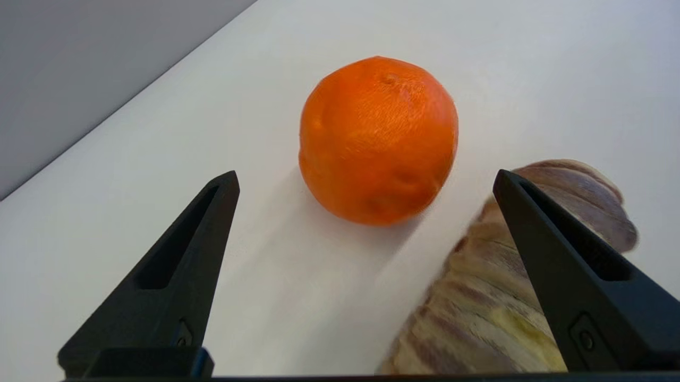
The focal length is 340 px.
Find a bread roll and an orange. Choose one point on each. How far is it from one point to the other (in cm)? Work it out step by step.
Bread roll: pixel (510, 276), depth ≈ 14.2 cm
Orange: pixel (379, 139), depth ≈ 13.2 cm
Gap across the image ≈ 7.9 cm
Depth gap = 14.2 − 13.2 = 1.0 cm
Distance = √(gap across the image² + depth gap²) = √(7.9² + 1.0²) = 8.0 cm
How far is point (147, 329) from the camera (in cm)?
6.4
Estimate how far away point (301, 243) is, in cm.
19.0
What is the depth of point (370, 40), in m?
0.237
